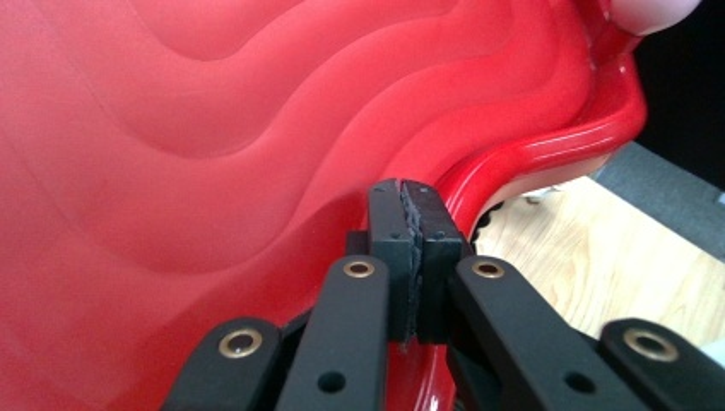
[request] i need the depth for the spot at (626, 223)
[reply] Approx. 51.6cm.
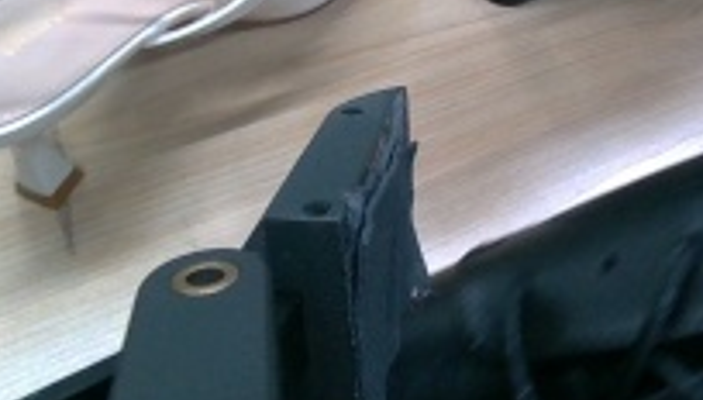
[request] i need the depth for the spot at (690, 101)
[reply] Approx. 28.8cm.
